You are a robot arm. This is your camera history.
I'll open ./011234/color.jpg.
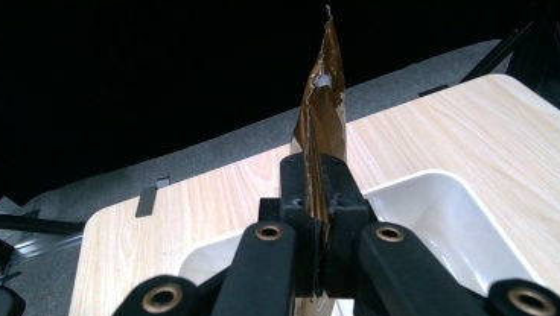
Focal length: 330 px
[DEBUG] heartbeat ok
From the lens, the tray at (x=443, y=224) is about 29 centimeters away.
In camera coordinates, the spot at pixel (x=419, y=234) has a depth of 32 centimeters.
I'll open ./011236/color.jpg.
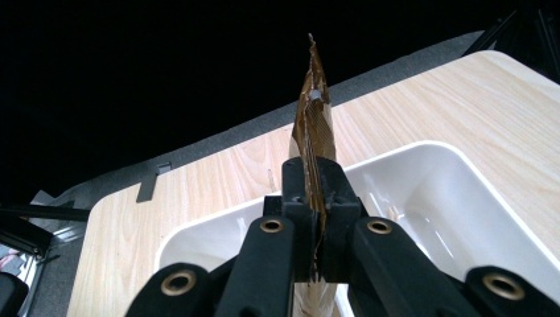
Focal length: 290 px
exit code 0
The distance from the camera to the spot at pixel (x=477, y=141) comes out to 31 centimeters.
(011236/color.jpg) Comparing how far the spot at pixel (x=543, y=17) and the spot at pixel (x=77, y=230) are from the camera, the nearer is the spot at pixel (x=543, y=17).
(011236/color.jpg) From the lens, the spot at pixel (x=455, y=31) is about 114 centimeters away.
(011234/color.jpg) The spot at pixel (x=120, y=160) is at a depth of 118 centimeters.
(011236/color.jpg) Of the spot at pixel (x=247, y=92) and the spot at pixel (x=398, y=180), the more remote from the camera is the spot at pixel (x=247, y=92).
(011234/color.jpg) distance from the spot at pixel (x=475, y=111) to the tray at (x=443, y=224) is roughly 20 centimeters
